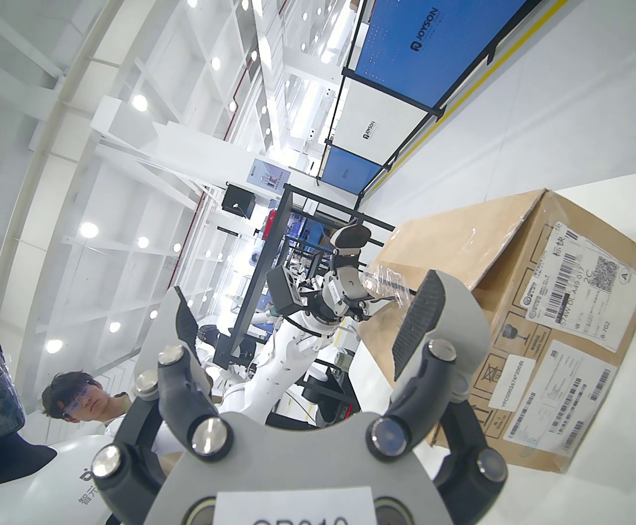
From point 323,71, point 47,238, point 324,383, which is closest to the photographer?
point 324,383

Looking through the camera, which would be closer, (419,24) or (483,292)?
(483,292)

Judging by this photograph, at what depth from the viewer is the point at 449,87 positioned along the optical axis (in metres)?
2.149

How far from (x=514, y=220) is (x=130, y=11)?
516.8cm

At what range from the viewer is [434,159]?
229.2 centimetres

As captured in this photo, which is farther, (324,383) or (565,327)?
(324,383)

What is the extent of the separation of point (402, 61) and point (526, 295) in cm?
273.4

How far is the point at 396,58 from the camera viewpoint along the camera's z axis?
2063 mm

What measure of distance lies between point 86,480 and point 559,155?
71.61 inches

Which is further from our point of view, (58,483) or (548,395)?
(58,483)

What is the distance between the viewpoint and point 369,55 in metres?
2.145

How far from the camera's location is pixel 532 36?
1.347m

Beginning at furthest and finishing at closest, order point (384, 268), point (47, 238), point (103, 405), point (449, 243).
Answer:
point (47, 238) > point (103, 405) > point (384, 268) > point (449, 243)

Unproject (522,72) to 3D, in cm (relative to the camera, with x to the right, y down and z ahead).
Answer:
(138.6, -122.6, 137.3)

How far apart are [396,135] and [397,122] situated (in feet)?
0.750

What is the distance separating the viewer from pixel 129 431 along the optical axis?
0.069 m

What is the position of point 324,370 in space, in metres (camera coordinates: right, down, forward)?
(0.092, 0.641, 1.435)

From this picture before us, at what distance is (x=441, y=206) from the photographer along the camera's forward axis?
6.203ft

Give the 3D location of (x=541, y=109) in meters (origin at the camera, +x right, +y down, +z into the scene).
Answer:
(1.266, -0.835, 1.168)

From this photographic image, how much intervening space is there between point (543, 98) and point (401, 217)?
1.535 metres

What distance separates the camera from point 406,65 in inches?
82.42

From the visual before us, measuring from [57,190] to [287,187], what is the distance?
4.100 metres

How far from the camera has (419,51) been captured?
192.9 centimetres
